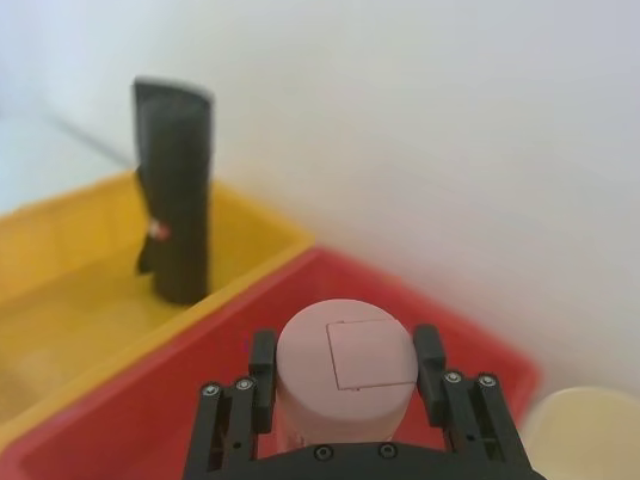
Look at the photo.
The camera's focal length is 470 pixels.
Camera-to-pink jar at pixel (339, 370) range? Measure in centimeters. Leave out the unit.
15.5

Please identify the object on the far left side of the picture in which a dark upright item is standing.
It is a yellow open-topped bin.

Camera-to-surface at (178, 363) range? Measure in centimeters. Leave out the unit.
25.8

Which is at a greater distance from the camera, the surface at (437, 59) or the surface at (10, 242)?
surface at (10, 242)

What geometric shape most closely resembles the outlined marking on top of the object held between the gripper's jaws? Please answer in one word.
Square

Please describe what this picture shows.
A black robotic gripper holds a pale pink, round-topped object over a red bin, beside a yellow bin containing a dark upright object, with a pale wall behind them.

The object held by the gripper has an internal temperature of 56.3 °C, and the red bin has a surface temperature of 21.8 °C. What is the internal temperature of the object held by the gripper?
The internal temperature of the object held by the gripper is 56.3 °C.

